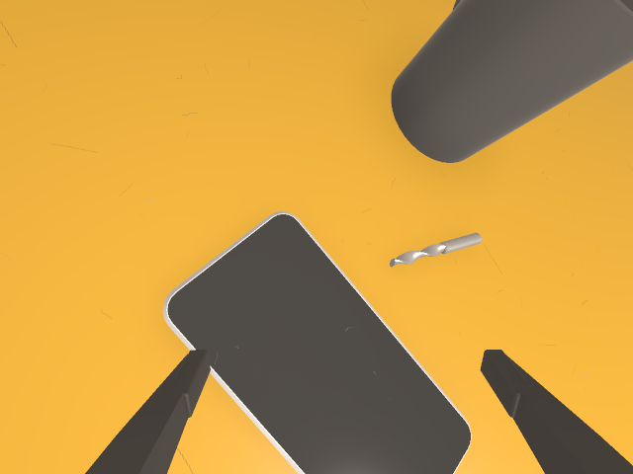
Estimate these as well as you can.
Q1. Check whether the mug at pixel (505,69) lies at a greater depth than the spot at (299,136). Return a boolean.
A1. false

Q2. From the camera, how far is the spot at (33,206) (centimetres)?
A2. 13.7 cm

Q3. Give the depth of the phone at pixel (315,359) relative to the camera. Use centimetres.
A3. 15.4 cm

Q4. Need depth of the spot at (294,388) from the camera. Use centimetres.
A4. 14.8 cm

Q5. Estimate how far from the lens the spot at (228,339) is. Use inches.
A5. 5.6 in

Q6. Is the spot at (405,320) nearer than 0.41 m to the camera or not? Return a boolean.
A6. true

